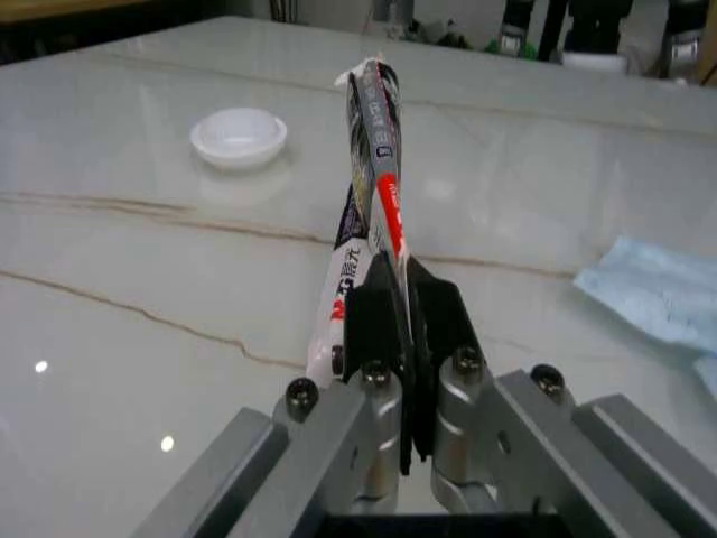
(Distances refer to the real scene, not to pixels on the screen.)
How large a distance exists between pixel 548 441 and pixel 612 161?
1.354ft

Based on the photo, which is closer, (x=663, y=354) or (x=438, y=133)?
(x=663, y=354)

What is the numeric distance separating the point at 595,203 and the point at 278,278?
0.929 feet

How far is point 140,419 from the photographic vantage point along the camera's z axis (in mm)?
178

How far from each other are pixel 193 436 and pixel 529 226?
266mm

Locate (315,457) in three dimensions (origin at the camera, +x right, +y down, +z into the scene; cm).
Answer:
(-0.8, 2.5, 6.6)

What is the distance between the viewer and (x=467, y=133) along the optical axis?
1.393ft

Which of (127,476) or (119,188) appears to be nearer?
(127,476)

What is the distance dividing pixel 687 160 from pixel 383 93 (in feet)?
1.349

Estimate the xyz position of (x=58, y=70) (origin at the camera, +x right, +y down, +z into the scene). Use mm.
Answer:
(-484, -247, 581)

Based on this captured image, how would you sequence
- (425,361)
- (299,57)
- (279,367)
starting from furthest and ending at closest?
1. (299,57)
2. (279,367)
3. (425,361)

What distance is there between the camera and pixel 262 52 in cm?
68.1

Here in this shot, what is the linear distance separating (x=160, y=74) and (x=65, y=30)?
41.01 inches

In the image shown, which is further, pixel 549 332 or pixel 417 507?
pixel 549 332

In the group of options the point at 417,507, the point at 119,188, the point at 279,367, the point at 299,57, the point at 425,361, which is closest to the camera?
the point at 425,361

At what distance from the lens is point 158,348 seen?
0.681 ft

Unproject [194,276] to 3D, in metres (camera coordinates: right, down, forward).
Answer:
(-0.112, 0.002, 0.249)

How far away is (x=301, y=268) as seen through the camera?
25.7 centimetres

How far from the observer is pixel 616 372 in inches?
7.84

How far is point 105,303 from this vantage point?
0.231 metres

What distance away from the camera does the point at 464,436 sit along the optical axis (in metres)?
0.088

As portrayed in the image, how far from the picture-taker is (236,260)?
261 mm

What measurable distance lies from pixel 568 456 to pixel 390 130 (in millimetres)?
121
